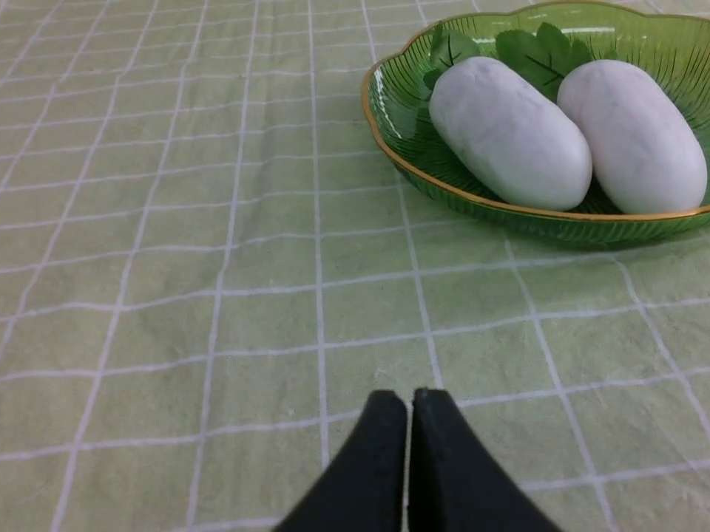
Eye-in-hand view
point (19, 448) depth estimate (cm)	26.8
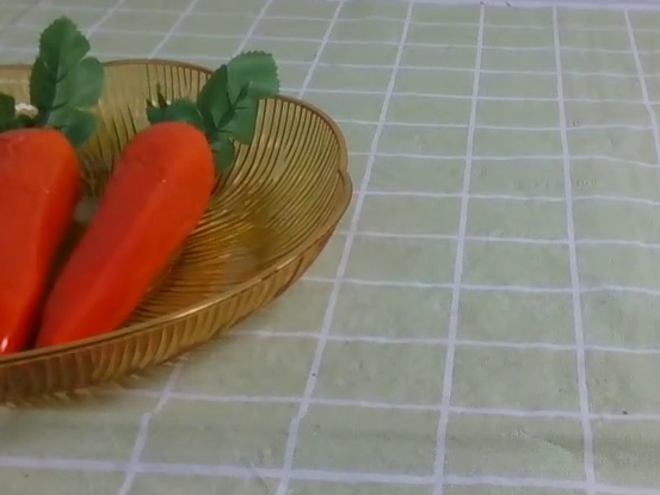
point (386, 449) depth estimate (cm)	35.5
